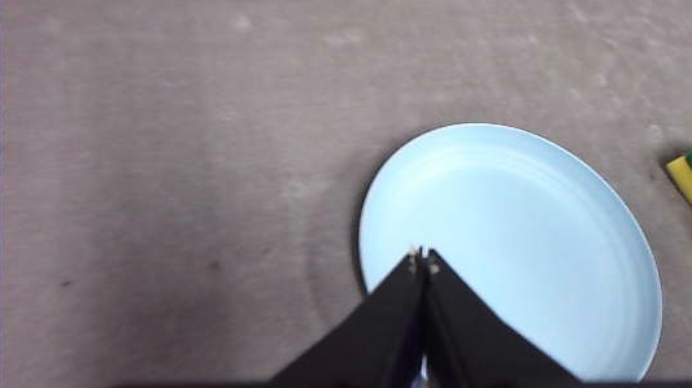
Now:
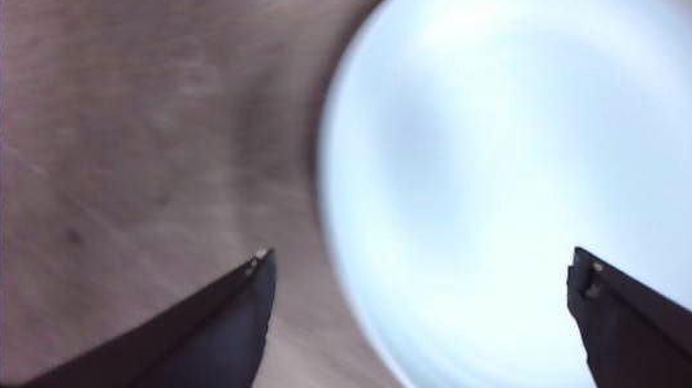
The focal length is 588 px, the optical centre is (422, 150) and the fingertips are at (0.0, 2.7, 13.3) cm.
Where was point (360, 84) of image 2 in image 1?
[383, 192]
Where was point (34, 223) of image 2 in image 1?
[193, 258]
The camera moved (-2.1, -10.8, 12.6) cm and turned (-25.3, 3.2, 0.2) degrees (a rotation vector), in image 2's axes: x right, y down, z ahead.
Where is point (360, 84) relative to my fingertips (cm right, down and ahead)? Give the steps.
Match in image 1: (383, 192)
Lens distortion: small
Without the rotation = (383, 192) rotated by (25.3, -3.2, -0.2) degrees = (345, -79)
Parallax in y = -79 − 84 = -163 px
Pixels from centre = -79 − 150 = -229 px
Depth = (focal length × move down − pixels from centre × move ahead) ÷ parallax = (588 × (-10.8) − (-229) × 12.6) ÷ (-163) = (-6350.4 − (-2885.4)) ÷ (-163) = -3465 ÷ (-163) = 21.3 cm
Right of the camera = (x − centre x) × depth ÷ focal length = (360 − 422) × 21.3 ÷ 588 = -2.2 cm
Down from the camera = (y − centre y) × depth ÷ focal length = (84 − 150) × 21.3 ÷ 588 = -2.4 cm
From the fingertips = (right, down, depth) − fingertips = (-2.2, -2.4, 21.3) − (0.0, 2.7, 13.3) = (-2.2, -5.1, 8.0) cm
Would the fingertips close on that exact spot? no
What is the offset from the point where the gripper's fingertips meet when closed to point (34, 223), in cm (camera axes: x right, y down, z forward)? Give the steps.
Match in image 1: (193, 258)
Lens distortion: small
Without the rotation = (193, 258) rotated by (25.3, -3.2, -0.2) degrees = (149, -6)
Parallax in y = -6 − 223 = -229 px
Pixels from centre = -6 − 150 = -156 px
Depth = (focal length × move down − pixels from centre × move ahead) ÷ parallax = (588 × (-10.8) − (-156) × 12.6) ÷ (-229) = (-6350.4 − (-1965.6)) ÷ (-229) = -4384.8 ÷ (-229) = 19.1 cm
Right of the camera = (x − centre x) × depth ÷ focal length = (34 − 422) × 19.1 ÷ 588 = -12.6 cm
Down from the camera = (y − centre y) × depth ÷ focal length = (223 − 150) × 19.1 ÷ 588 = 2.4 cm
From the fingertips = (right, down, depth) − fingertips = (-12.6, 2.4, 19.1) − (0.0, 2.7, 13.3) = (-12.6, -0.3, 5.8) cm
Would the fingertips close on that exact spot? no
